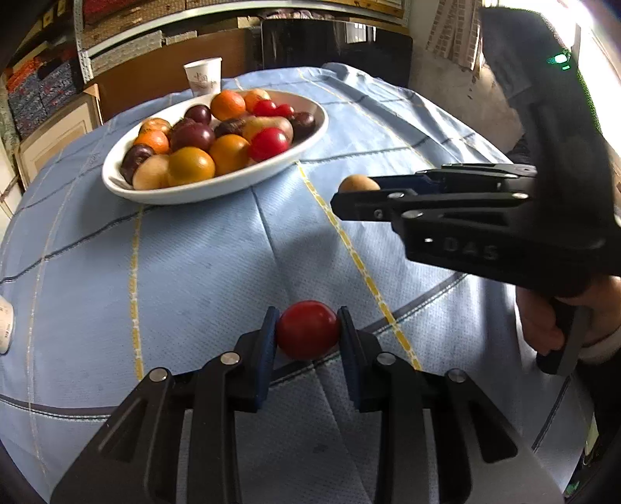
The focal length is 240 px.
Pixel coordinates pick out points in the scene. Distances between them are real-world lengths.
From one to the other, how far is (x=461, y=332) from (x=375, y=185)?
11.4cm

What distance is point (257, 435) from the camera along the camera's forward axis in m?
0.093

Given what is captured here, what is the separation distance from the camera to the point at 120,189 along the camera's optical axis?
142 millimetres

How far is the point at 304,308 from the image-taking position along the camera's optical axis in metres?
0.108

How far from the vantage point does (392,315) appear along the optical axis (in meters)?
0.137

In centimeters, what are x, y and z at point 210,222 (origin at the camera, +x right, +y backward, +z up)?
(-7.4, -17.2, 2.5)

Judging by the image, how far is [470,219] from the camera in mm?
75

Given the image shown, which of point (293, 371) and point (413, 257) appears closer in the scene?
point (413, 257)

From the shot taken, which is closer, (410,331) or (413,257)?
(413,257)

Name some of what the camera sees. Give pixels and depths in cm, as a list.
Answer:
- tan fruit (357,183): 14.8 cm
- white oval bowl (233,182): 15.6 cm
- red tomato (307,328): 10.2 cm
- white paper cup (203,76): 30.7 cm
- blue tablecloth (194,271): 14.8 cm

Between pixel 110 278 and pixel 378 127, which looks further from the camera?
pixel 378 127

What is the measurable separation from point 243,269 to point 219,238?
33 mm

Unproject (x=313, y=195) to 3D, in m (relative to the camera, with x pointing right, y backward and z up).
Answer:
(0.005, -0.194, 0.049)

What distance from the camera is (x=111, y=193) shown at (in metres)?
0.196

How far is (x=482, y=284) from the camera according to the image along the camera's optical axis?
14.9 centimetres

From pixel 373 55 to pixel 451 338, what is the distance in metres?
1.518

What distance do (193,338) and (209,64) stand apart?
43.8 centimetres

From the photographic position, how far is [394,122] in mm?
295
